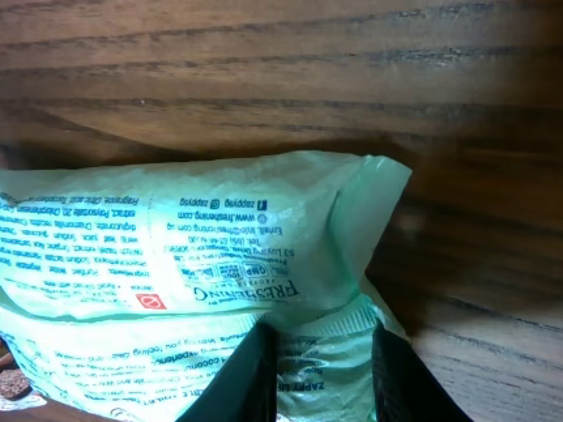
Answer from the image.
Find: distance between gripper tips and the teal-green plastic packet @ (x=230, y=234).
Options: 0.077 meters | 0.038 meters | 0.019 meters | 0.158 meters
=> 0.038 meters
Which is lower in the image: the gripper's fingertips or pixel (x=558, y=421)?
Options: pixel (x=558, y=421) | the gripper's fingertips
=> pixel (x=558, y=421)
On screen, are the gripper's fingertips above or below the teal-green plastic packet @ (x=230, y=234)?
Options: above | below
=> below
